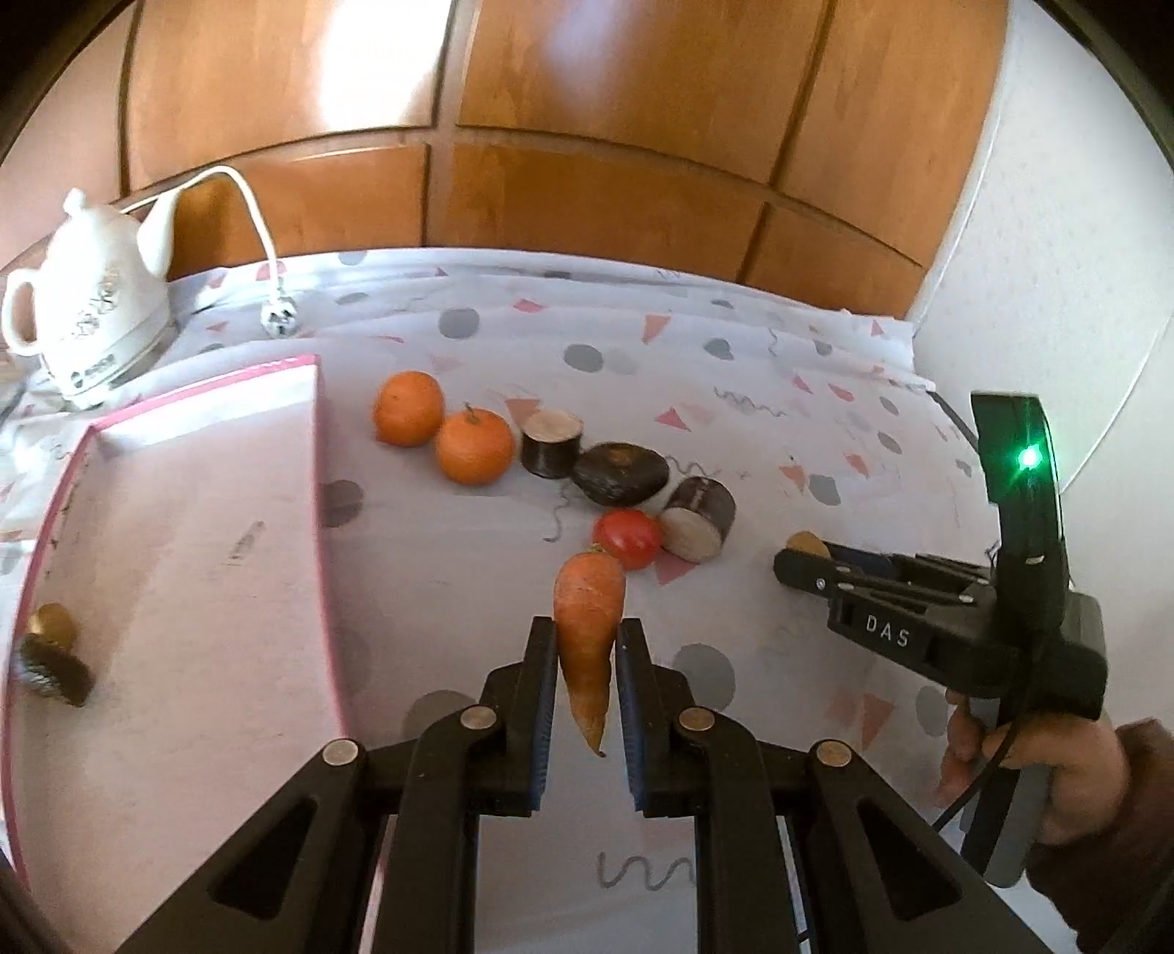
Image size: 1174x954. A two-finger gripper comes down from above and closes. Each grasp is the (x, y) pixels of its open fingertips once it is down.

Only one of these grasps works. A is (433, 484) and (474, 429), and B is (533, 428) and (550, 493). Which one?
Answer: A

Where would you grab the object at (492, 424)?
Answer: [[417, 492], [523, 432]]

